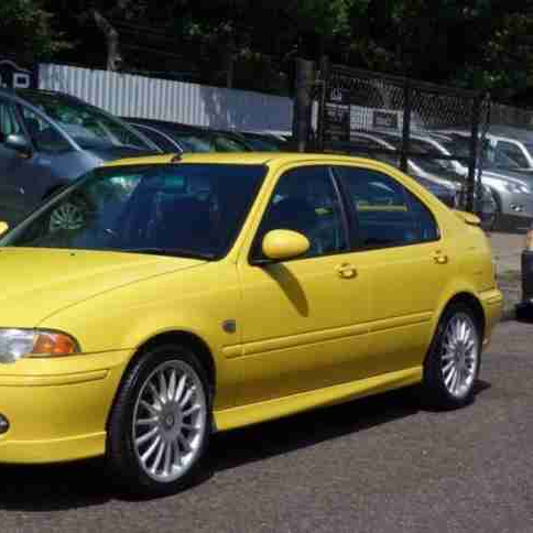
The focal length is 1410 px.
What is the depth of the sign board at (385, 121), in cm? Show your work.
Edge pixels: (372, 119), (399, 120)
Actual size ~ 33.6 cm
Size in the image = sqrt((399 - 372)**2 + (120 - 119)**2) = 27 px
Distance = focal length * actual size / size in the image = 1410 * 33.6 / 27 = 1754.7 cm
